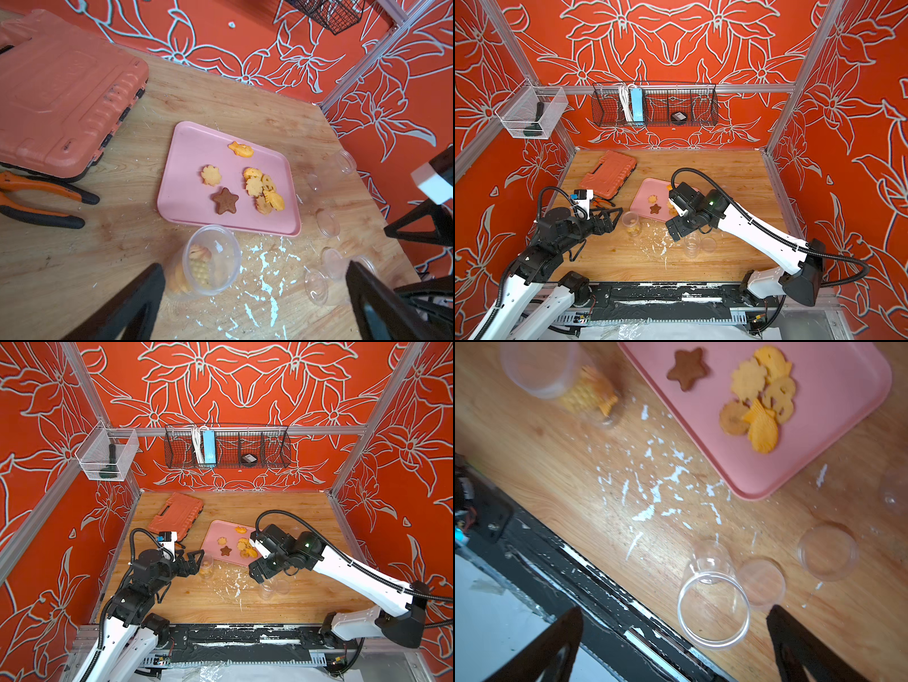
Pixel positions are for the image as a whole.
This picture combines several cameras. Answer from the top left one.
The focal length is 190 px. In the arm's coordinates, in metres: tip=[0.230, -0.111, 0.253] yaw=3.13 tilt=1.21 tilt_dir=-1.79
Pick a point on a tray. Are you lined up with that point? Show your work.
Tray: pixel (189, 153)
Going straight down, the gripper lands at: (167, 310)
Gap right in the image ~ -0.026 m (as if seen from straight overhead; perspective puts the point's pixel right of the landing spot)
Gap up in the image ~ 0.252 m
Image right, in the arm's axes = (cos(yaw), sin(yaw)) = (cos(3.13), sin(3.13)) = (-1.000, 0.012)
Image up, in the arm's axes = (-sin(yaw), cos(yaw)) = (-0.012, -1.000)
Move = gap right * image right + gap up * image up = -0.026 * (-1.000, 0.012) + 0.252 * (-0.012, -1.000) = (0.023, -0.252) m
Goal = tip + move = (0.230, -0.111) + (0.023, -0.252) = (0.253, -0.363) m
Length of the move = sqrt(0.023**2 + (-0.252)**2) = 0.253 m
Lined up (within 0.02 m)? 0.253 >= 0.02, so no
